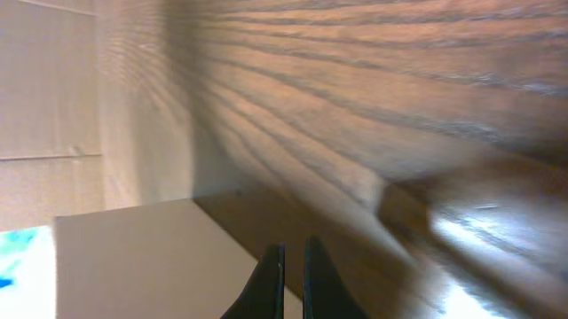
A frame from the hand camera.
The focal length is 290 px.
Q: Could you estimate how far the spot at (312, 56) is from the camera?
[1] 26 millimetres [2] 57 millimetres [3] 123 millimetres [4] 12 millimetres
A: 3
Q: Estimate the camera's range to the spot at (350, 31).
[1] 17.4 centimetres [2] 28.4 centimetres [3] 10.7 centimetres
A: 3
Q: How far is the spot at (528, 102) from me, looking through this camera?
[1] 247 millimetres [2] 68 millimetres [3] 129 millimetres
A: 2
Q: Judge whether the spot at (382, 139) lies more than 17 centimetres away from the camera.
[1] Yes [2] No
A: 2
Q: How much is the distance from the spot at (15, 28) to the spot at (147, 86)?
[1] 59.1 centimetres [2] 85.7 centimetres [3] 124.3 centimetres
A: 1
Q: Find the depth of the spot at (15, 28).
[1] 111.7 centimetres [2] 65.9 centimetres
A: 2
